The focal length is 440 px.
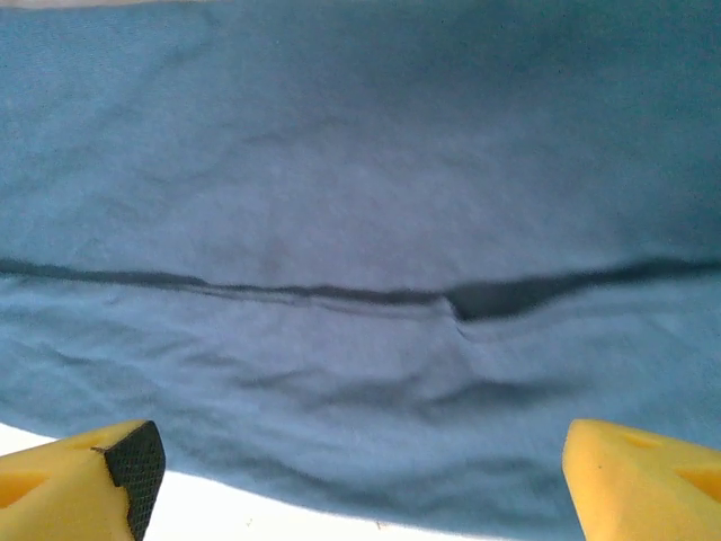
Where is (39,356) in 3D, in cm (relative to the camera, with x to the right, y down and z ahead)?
(-17.7, 4.5, 24.2)

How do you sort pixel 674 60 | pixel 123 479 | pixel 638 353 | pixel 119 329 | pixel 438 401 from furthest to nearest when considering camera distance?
1. pixel 119 329
2. pixel 438 401
3. pixel 638 353
4. pixel 674 60
5. pixel 123 479

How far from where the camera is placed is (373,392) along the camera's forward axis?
183mm

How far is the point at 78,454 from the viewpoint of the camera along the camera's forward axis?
75 mm

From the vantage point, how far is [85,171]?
0.645ft

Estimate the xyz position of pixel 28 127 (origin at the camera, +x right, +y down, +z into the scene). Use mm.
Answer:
(-151, -67, 200)

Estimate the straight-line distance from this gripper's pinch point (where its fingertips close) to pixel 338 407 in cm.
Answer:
10.0

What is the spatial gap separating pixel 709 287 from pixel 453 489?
0.120 m

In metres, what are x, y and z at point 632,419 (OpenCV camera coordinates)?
(0.095, 0.051, 0.154)

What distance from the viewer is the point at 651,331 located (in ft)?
0.473

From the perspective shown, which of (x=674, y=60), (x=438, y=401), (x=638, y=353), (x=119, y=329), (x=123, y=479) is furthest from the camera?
(x=119, y=329)

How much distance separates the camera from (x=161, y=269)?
199 millimetres

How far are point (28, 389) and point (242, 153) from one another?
20.2 centimetres

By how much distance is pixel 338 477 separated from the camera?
0.660 ft

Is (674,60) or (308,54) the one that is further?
(308,54)

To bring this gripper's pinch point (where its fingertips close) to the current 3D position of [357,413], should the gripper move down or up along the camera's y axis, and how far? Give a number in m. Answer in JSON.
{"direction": "down", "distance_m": 0.023}

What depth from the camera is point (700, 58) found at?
121 mm

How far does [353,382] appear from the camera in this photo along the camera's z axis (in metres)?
0.185

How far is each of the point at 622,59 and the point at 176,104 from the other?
15.6 centimetres

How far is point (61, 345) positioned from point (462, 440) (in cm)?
21.0

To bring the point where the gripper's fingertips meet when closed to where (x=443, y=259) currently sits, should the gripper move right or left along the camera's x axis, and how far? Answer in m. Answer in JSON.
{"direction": "right", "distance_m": 0.029}

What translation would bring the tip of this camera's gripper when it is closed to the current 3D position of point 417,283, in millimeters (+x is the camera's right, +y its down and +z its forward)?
(20, -32, 71)

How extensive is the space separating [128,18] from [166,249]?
0.092m

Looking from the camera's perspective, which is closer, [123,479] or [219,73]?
[123,479]

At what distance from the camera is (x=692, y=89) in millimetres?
124
